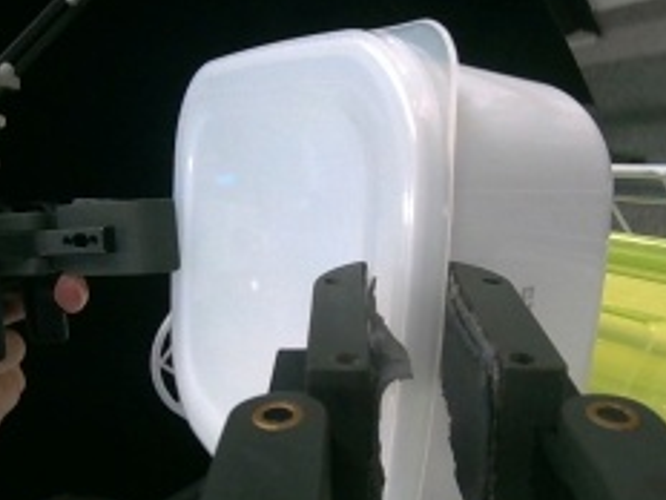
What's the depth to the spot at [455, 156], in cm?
The spot at [455, 156] sits about 11.5cm away.
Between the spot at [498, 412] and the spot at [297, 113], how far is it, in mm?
The distance is about 98mm.
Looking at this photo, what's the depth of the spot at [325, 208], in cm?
14.1cm or so.
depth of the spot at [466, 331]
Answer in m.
About 0.088m from the camera.
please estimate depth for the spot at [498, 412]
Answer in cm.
Around 7.3cm.
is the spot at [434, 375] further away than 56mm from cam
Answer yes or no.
yes
